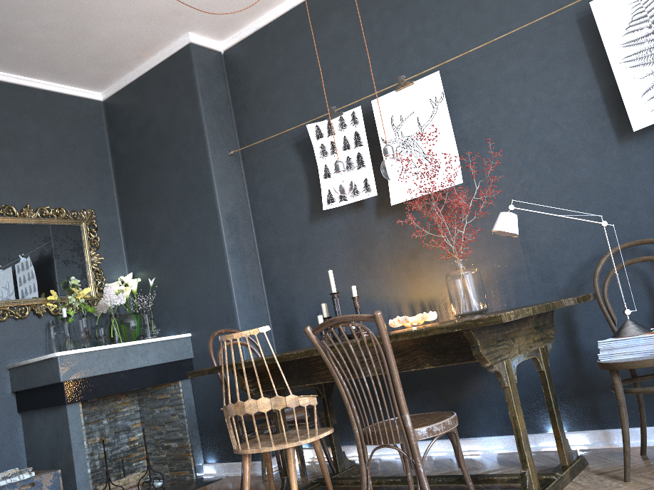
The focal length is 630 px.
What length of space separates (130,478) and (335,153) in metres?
2.46

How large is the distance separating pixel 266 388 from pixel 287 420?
2.81 ft

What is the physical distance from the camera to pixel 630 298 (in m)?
2.97

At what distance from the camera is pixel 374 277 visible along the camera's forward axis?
12.6 ft

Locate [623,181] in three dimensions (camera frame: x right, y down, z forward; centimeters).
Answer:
(139, -30, 299)

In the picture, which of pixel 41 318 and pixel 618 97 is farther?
pixel 41 318

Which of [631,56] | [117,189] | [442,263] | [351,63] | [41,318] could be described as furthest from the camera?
[117,189]

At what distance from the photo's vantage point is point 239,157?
4.52 m

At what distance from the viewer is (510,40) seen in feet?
10.9

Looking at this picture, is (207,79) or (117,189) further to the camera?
(117,189)

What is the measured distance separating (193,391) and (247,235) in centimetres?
115

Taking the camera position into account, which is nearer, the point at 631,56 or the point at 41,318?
the point at 631,56

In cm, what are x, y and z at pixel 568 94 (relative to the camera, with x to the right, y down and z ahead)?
(119, -75, 314)

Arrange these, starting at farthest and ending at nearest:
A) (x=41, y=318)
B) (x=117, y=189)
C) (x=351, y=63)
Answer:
(x=117, y=189) → (x=41, y=318) → (x=351, y=63)

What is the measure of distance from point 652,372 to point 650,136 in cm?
108

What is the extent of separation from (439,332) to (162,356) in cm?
253

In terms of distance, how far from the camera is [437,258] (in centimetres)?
358

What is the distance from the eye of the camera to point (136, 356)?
4.04 metres

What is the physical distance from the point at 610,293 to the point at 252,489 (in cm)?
219

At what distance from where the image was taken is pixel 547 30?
3203 mm

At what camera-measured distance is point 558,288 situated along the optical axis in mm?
3171

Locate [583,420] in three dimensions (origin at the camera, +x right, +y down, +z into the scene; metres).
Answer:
(1.25, 0.86, 3.10)

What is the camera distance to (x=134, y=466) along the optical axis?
4456 millimetres
